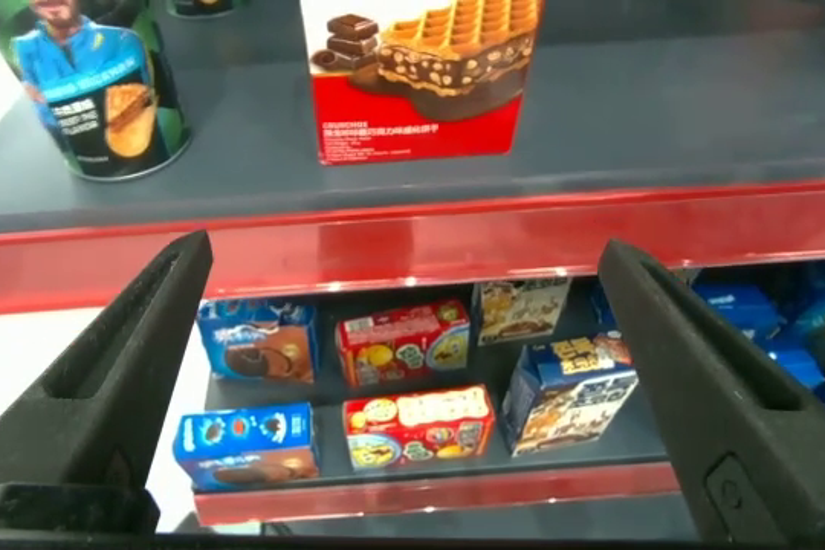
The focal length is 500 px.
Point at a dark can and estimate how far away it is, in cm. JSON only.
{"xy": [98, 92], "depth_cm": 21.5}
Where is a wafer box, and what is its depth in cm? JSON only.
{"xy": [420, 77], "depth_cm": 21.1}
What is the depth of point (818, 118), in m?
0.26
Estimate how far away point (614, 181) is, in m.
0.23
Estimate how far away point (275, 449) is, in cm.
45.6
